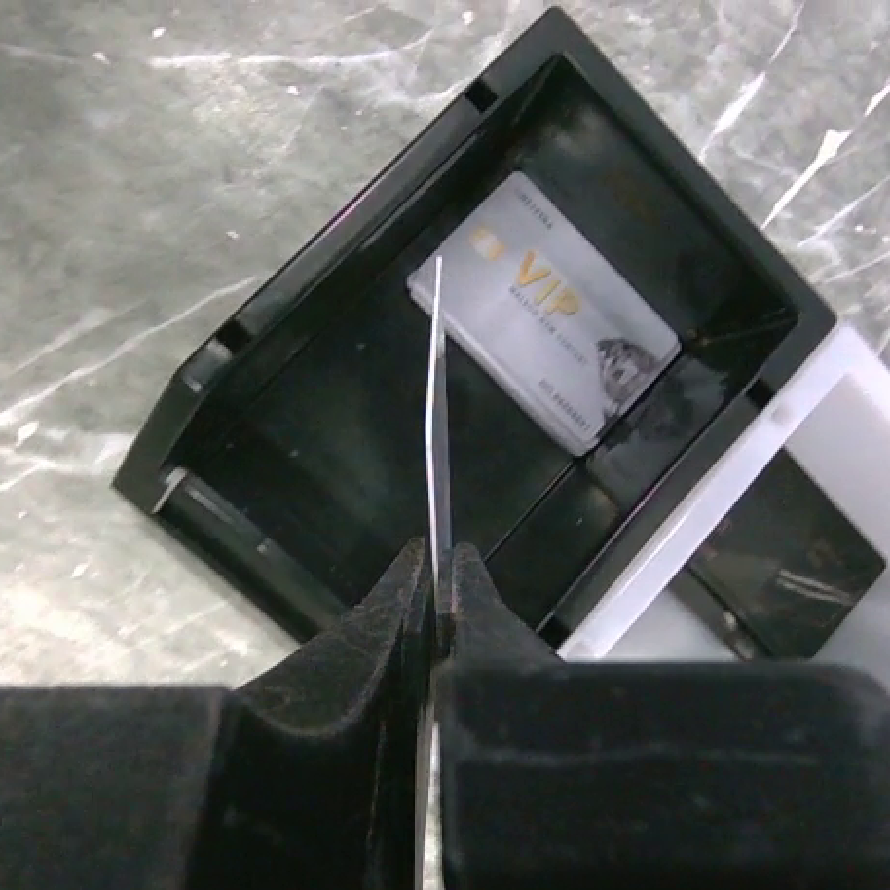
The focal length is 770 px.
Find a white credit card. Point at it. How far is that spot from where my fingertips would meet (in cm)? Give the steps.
Where the fingertips would meet: at (456, 548), depth ≈ 14.9 cm
White credit card: at (559, 330), depth ≈ 27.2 cm
Ahead = object depth - fingertip depth = 27.2 - 14.9 = 12.3 cm
Right of the fingertips ≈ 3.4 cm
Down from the fingertips ≈ -6.4 cm
Total distance = √(ahead² + right² + down²) = √(12.3² + 3.4² + (-6.4)²) = 14.3 cm
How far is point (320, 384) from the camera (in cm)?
26.6
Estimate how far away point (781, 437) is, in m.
0.218
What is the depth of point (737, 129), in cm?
29.9
